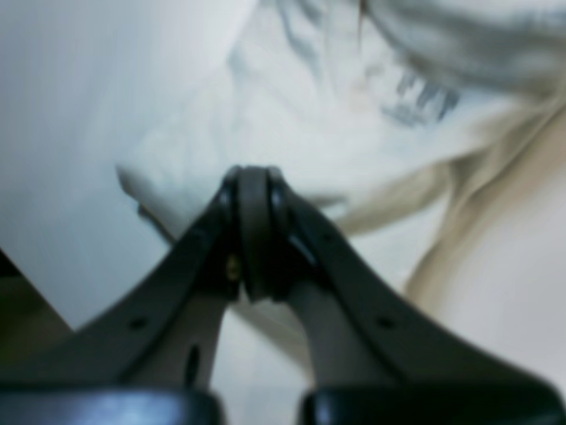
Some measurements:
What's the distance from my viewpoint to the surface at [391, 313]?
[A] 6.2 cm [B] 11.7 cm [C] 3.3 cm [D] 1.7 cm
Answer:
[A] 6.2 cm
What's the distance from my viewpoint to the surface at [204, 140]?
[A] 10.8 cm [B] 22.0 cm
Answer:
[B] 22.0 cm
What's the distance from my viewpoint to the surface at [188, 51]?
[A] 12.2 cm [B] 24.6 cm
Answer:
[B] 24.6 cm
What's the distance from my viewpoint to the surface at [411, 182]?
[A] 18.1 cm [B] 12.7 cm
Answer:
[A] 18.1 cm
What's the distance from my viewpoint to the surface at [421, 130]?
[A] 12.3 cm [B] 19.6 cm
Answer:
[B] 19.6 cm
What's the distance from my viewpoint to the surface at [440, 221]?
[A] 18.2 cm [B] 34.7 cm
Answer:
[A] 18.2 cm
